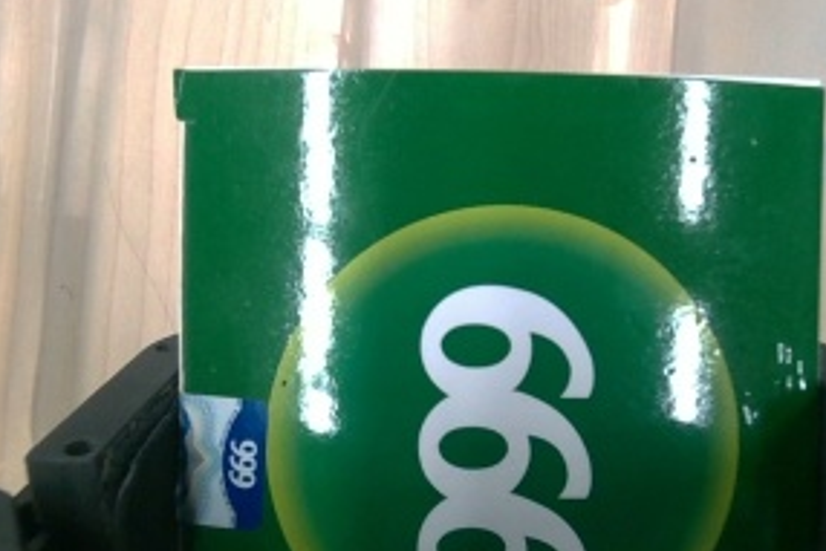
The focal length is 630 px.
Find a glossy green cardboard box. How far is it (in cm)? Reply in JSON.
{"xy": [501, 252], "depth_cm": 6.7}
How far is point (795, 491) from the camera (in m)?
0.07
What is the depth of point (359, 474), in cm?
6.9
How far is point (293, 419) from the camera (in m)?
0.07
